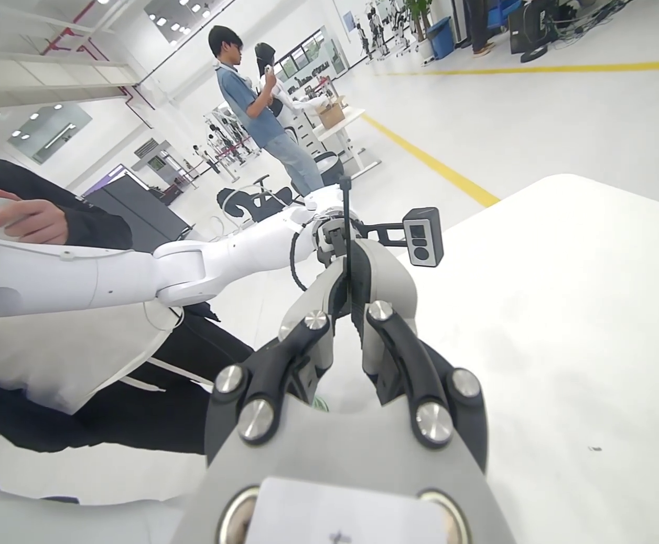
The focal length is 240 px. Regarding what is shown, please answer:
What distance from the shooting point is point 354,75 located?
5.480m

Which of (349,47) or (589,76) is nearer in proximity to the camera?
(589,76)

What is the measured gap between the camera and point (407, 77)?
166.86 inches

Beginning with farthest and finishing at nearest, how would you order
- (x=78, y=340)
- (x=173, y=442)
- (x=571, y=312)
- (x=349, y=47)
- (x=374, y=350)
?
1. (x=349, y=47)
2. (x=173, y=442)
3. (x=78, y=340)
4. (x=571, y=312)
5. (x=374, y=350)

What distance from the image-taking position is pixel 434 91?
10.784 feet

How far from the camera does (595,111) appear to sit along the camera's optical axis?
1440mm

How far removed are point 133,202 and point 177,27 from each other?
4.427m

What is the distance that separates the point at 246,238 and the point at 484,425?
1.379 feet

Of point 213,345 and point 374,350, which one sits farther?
point 213,345

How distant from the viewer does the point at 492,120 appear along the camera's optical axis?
2.030 m

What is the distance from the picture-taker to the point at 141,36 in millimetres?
5010

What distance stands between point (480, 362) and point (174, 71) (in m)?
7.819

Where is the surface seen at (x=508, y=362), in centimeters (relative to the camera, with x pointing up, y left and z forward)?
(-15.0, -30.1, 38.0)

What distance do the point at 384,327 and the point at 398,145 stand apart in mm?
3227

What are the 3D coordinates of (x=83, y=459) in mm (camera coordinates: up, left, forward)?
(-1449, 1908, 2087)

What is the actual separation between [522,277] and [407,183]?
1.915m

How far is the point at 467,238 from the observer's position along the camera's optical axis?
0.574 meters

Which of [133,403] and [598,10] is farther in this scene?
[598,10]

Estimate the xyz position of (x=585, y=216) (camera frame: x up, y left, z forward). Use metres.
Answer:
(0.119, -0.548, 0.449)

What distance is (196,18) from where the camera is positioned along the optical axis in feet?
16.207

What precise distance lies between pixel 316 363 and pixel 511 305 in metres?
0.490

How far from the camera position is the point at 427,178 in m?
2.015

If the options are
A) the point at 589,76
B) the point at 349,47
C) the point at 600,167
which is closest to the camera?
the point at 600,167
